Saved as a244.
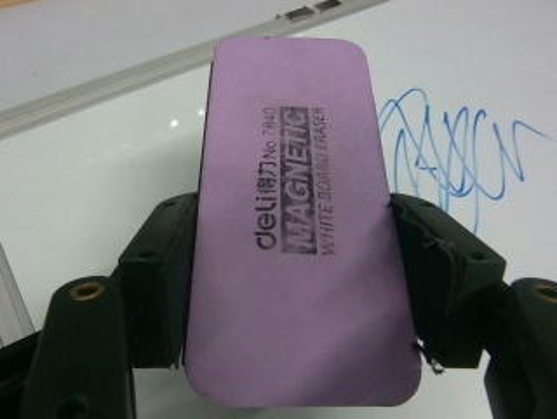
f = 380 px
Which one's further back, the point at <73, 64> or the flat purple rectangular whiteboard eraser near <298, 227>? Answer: the point at <73, 64>
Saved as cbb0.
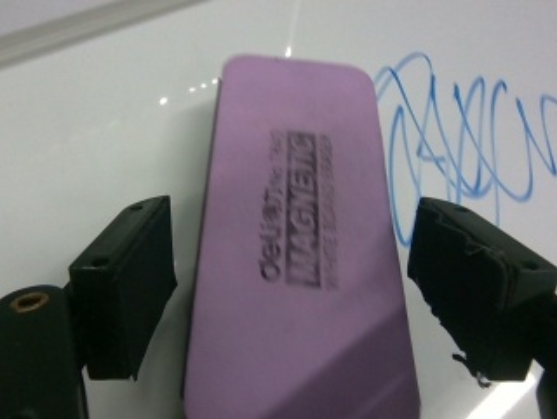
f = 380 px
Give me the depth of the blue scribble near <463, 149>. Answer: 158 mm
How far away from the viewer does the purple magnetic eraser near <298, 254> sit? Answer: 96 mm
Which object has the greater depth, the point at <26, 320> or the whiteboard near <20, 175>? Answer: the whiteboard near <20, 175>
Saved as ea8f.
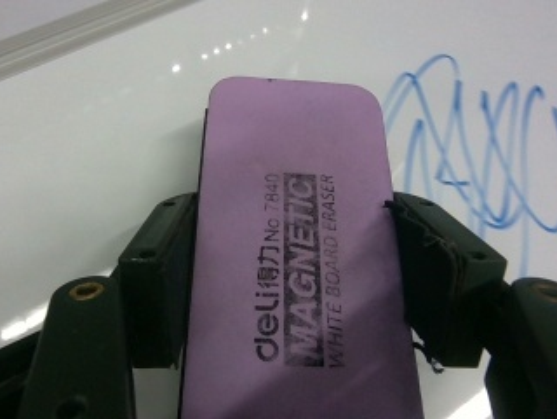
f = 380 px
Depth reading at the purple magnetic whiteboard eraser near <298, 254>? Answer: 84 mm
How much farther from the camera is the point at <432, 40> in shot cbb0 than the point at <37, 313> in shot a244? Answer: 52 mm
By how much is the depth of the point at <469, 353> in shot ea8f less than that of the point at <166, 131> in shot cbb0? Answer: 70 mm
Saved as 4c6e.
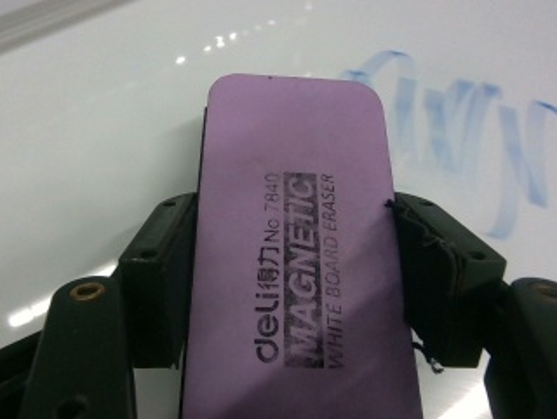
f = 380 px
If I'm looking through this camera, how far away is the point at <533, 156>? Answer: 143 mm
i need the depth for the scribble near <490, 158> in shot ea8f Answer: 144 mm
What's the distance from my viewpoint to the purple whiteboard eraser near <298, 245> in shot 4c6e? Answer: 84 mm
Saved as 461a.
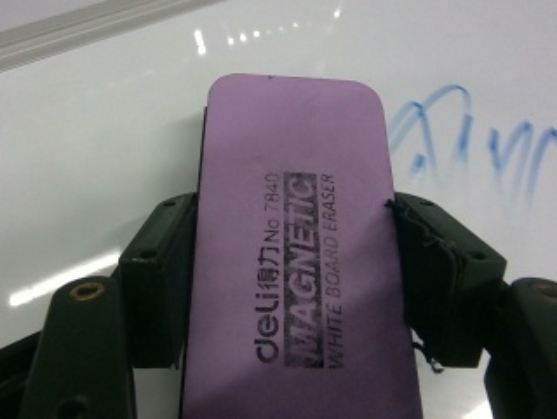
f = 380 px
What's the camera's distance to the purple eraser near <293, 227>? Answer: 86 mm
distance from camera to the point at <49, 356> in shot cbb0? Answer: 50 mm
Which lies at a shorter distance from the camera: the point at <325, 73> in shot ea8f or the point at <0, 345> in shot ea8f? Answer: the point at <0, 345> in shot ea8f
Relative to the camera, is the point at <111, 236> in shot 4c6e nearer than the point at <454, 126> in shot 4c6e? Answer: yes
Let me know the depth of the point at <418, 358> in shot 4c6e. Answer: 111 mm
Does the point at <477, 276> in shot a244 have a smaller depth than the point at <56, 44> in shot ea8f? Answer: yes
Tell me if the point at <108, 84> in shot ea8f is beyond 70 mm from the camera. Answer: yes
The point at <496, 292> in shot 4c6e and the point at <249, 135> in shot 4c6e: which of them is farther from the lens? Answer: the point at <249, 135> in shot 4c6e
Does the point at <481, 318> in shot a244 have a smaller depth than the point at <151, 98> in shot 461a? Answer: yes
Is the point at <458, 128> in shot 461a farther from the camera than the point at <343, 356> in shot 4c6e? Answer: yes
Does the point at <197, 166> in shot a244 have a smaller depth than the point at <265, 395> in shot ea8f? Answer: no
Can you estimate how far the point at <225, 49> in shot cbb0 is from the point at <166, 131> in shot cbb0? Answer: 52 mm
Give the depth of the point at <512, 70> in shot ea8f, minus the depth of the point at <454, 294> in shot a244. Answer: 96 mm
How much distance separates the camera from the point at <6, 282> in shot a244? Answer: 142 mm
